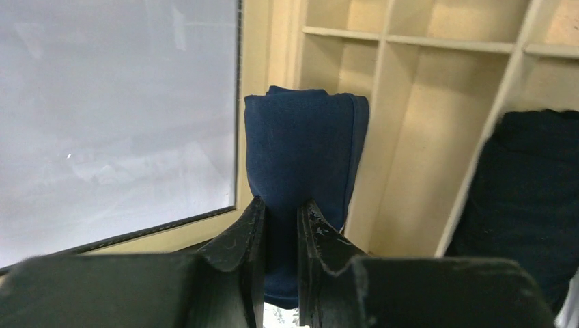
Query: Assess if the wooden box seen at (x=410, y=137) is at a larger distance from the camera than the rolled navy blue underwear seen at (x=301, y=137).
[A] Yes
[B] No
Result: A
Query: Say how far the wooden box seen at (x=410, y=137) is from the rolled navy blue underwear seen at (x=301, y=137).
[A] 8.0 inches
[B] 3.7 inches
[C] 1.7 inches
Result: B
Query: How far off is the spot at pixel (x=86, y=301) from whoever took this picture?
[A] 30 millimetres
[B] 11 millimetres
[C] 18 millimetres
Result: A
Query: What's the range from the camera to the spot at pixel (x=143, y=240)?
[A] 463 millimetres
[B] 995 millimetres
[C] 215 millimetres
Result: C
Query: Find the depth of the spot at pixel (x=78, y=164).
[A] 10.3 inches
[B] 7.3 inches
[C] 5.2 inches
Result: B
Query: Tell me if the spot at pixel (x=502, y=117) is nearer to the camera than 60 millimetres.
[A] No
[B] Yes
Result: A
